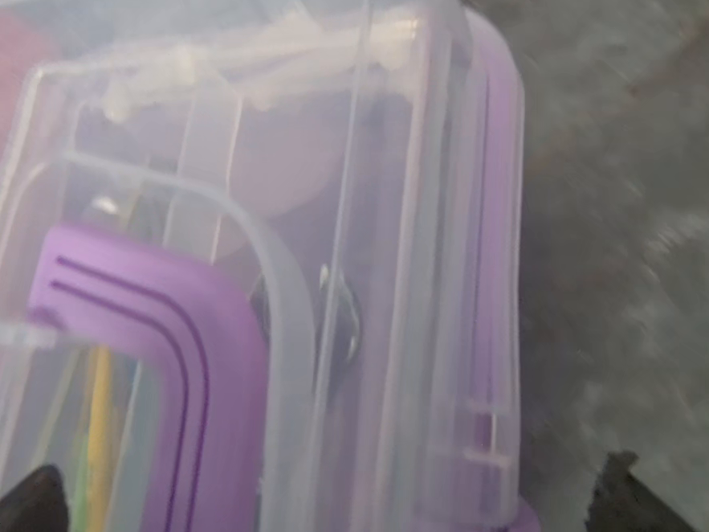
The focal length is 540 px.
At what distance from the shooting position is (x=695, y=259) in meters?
0.173

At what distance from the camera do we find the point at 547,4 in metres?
0.201

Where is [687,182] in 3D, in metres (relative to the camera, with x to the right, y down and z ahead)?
(0.105, -0.026, 0.177)

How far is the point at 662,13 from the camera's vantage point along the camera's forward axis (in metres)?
0.187

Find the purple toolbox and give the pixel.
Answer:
[215, 58]

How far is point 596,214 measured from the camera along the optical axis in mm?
184

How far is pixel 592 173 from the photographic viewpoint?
0.613 feet

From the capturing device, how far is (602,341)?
178 mm

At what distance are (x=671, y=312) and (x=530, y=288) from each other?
0.040 metres

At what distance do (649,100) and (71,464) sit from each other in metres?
0.223

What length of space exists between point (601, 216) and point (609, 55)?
0.055 meters

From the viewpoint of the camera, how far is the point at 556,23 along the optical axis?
0.200m

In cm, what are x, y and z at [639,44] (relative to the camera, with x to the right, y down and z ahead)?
(9.9, -7.2, 18.8)

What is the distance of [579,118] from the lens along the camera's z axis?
7.53 inches

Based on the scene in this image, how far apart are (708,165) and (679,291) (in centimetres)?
3.8
